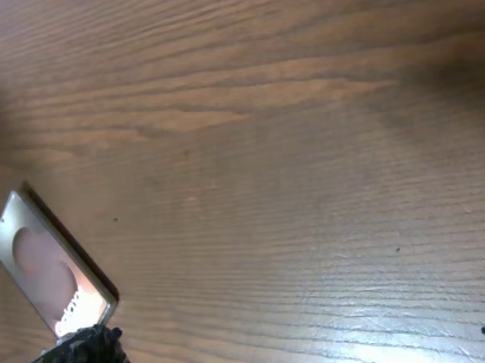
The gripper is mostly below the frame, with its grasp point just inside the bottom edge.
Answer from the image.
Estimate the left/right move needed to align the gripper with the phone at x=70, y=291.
7.6 inches left
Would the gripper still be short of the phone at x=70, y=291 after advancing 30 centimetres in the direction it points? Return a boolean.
false
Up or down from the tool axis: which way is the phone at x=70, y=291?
down
